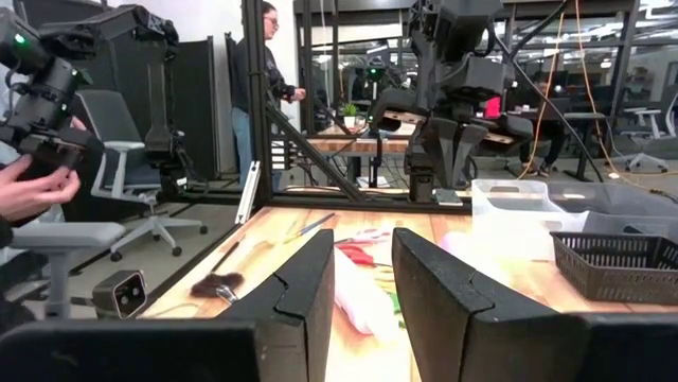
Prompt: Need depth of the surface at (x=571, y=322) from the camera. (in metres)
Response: approx. 0.041 m

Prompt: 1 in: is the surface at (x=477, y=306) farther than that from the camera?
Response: yes

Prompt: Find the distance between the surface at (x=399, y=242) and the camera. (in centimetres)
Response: approx. 10.4 cm

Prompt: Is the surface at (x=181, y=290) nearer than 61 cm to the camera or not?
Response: yes

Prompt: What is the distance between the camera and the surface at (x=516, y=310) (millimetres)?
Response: approx. 61 mm

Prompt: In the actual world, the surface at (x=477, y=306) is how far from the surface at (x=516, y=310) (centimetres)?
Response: approx. 0.7 cm

